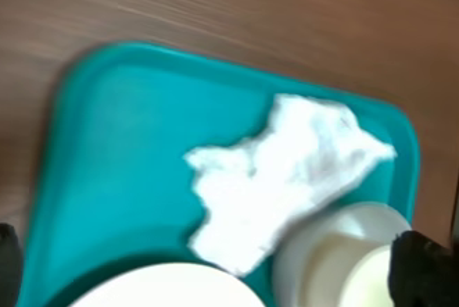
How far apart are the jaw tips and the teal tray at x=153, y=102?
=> ~8.4in.
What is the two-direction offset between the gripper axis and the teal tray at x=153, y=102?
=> 1.4in to the left, 2.7in down.
